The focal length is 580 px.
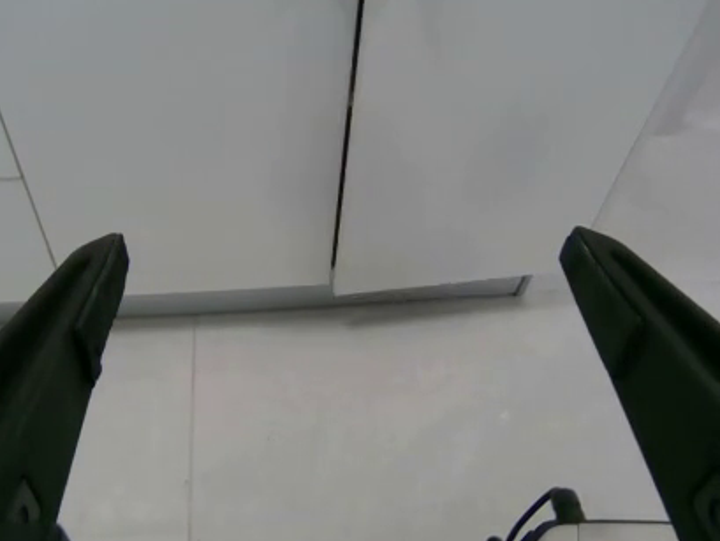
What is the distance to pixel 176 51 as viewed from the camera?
0.579m

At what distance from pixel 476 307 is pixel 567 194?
257 mm

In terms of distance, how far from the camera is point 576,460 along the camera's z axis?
823mm

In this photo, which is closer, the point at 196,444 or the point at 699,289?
the point at 196,444

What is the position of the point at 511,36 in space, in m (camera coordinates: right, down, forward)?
(0.162, -0.254, 0.644)

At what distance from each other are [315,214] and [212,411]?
0.317m

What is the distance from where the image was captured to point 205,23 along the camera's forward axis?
0.567 meters

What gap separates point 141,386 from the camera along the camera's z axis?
807 millimetres

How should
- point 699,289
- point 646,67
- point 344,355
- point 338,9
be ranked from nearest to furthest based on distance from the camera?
point 338,9 → point 646,67 → point 344,355 → point 699,289

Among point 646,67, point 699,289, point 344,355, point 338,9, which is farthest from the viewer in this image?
point 699,289

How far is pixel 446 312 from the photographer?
978mm

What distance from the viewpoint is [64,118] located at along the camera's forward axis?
601 mm

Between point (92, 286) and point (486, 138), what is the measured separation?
0.682 meters

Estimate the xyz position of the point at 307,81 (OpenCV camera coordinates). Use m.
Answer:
(-0.060, -0.208, 0.637)

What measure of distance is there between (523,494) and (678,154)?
3.469 feet

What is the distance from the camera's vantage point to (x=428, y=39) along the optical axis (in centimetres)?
62.6

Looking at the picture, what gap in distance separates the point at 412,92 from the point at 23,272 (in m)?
0.553

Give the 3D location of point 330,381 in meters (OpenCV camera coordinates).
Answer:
(-0.048, 0.169, 0.857)

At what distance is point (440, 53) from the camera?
0.640 m

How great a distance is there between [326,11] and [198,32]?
13.2 centimetres

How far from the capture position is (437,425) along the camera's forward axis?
832 millimetres

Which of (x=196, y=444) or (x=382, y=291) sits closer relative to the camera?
(x=196, y=444)

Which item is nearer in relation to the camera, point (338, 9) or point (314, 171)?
point (338, 9)
